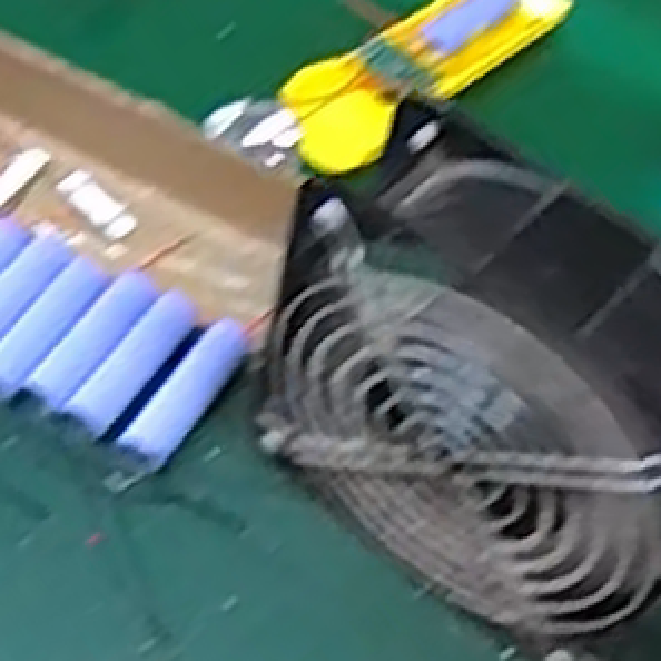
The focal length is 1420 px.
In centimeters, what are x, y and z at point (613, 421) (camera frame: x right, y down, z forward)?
(7.5, 2.5, 38.9)

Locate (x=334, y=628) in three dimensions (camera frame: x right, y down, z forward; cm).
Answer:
(0.1, 10.2, 48.8)

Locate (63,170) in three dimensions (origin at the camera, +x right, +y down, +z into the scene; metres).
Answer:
(-0.110, -0.066, 0.582)

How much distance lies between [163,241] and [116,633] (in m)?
0.171

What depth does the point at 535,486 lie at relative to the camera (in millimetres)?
419

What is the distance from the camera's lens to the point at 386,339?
430 millimetres

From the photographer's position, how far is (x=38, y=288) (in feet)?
1.779

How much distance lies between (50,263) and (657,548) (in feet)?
0.847

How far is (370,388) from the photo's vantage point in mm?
443

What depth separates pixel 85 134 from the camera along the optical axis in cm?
57.6

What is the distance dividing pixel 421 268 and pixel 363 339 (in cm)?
4.0

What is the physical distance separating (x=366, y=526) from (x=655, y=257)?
14.7 cm

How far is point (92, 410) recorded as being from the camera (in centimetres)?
51.5

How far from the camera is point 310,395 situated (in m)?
0.470

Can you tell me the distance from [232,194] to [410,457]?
0.547 feet

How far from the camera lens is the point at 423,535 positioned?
47.5 cm

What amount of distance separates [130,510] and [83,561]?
26 mm

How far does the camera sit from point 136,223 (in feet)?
1.893
